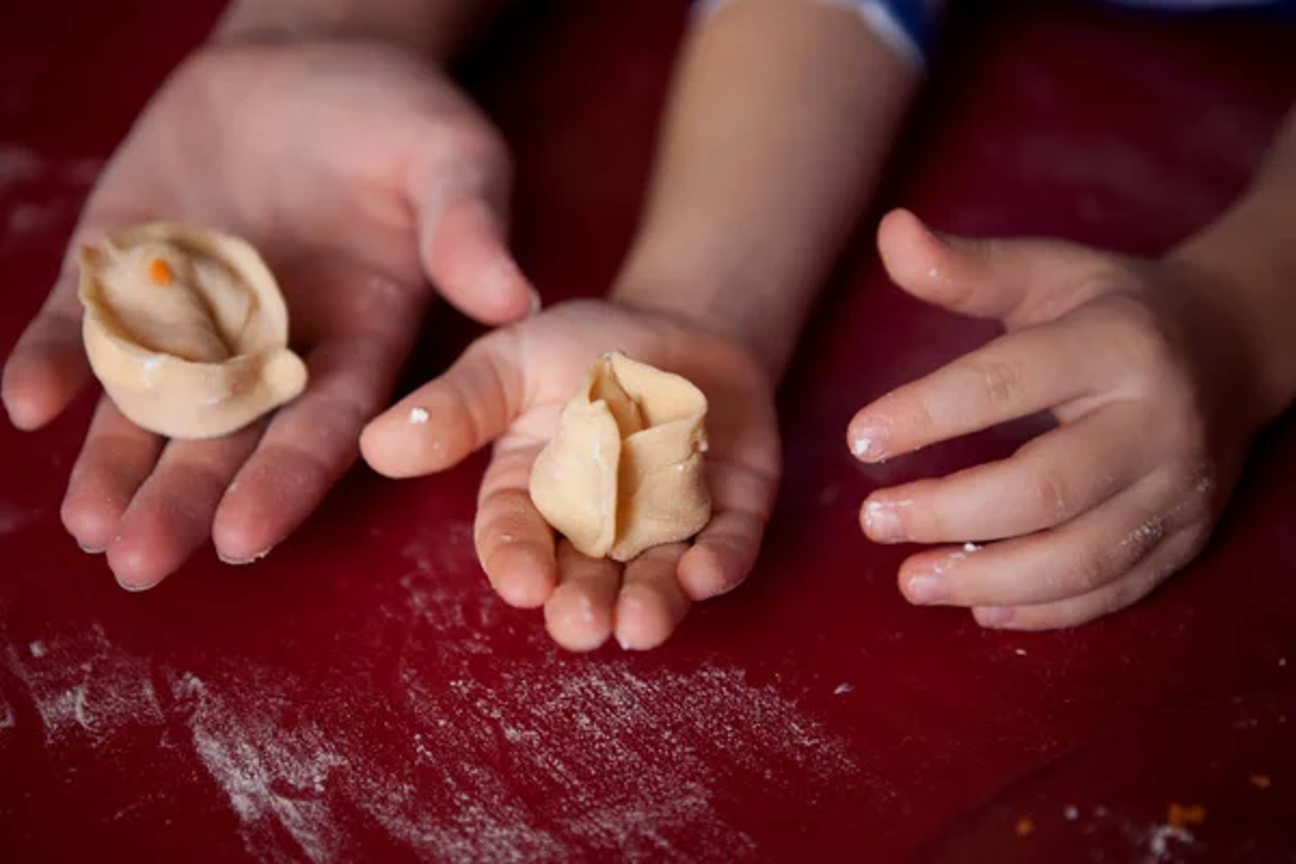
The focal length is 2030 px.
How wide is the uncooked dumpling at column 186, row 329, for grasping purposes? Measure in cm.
Probably around 5.0 cm.

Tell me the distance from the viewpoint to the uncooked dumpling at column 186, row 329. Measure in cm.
It's roughly 41.5 cm from the lens.

